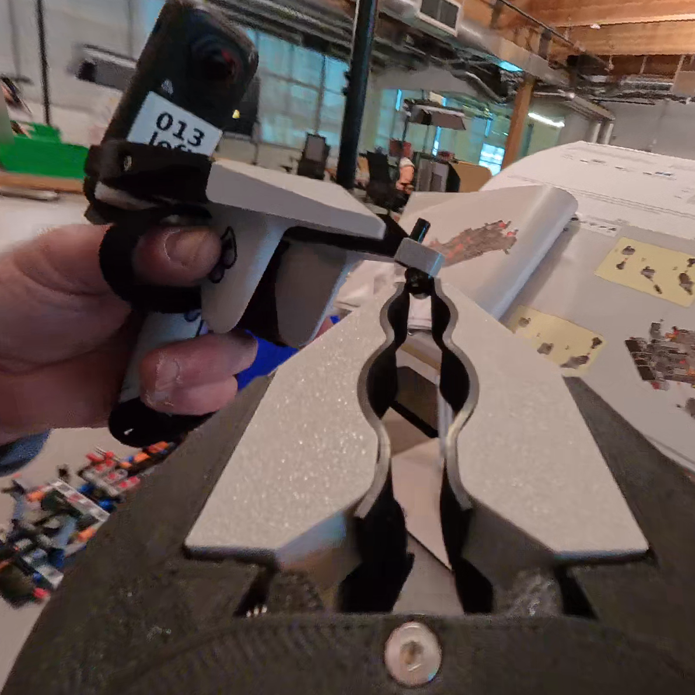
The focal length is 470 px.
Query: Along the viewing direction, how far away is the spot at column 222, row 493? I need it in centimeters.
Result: Approximately 8 centimeters.
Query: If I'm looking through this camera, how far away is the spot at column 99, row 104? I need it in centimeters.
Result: Looks like 221 centimeters.
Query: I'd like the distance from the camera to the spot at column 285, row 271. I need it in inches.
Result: Roughly 8 inches.
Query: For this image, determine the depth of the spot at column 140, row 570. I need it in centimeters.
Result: Close to 7 centimeters.
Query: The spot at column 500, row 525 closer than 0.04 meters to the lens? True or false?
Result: false
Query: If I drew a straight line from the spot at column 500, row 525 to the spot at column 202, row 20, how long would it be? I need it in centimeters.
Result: Approximately 25 centimeters.
